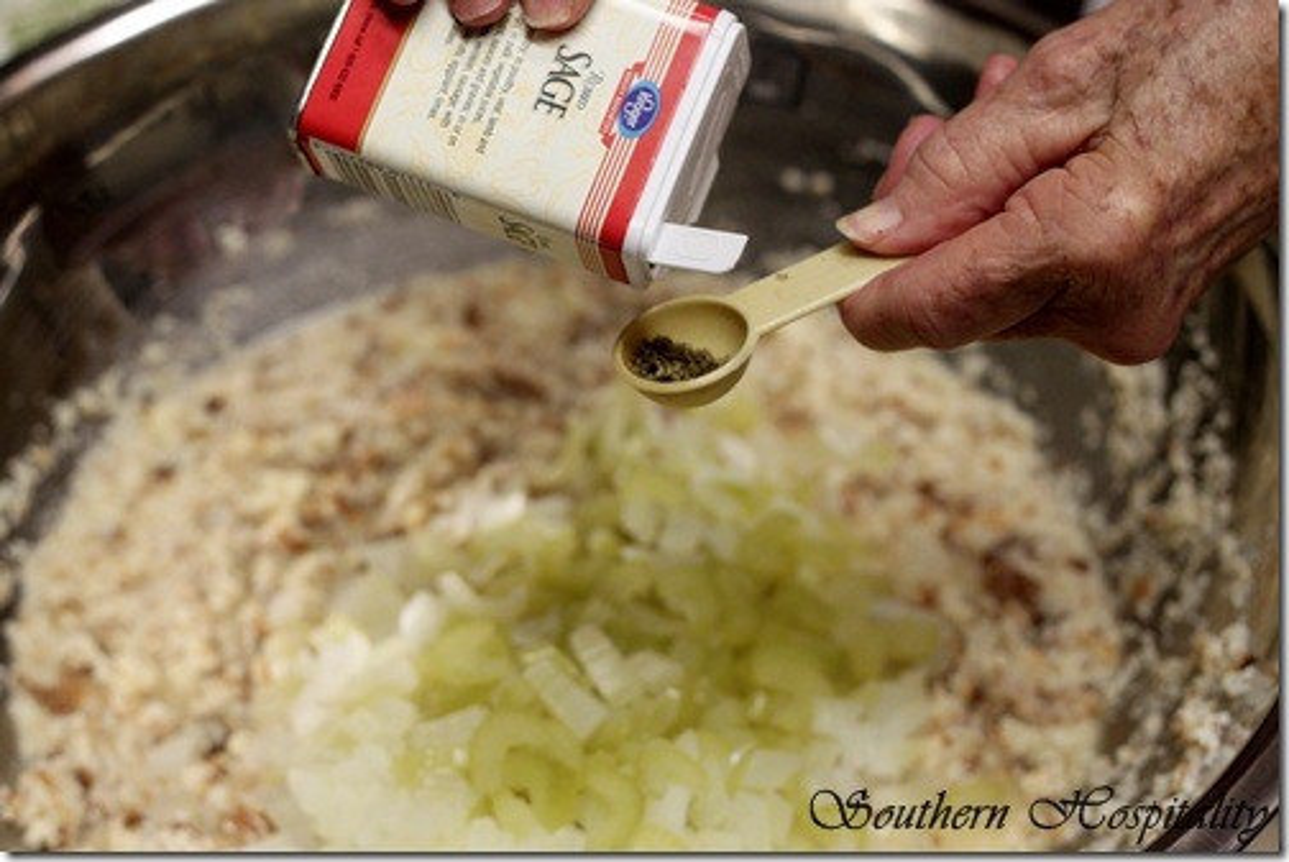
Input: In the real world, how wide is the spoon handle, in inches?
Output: about 0.4 inches
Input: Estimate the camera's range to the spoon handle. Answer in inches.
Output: about 15.7 inches
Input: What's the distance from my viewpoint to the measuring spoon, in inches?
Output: about 15.6 inches
